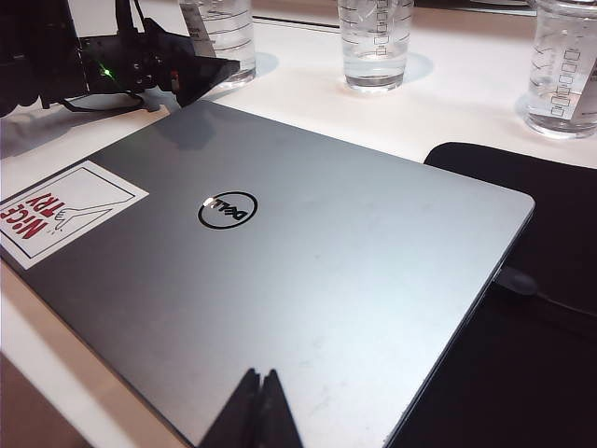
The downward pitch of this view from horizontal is 40°.
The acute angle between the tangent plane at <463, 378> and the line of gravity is 89°.
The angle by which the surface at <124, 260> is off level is 2°.
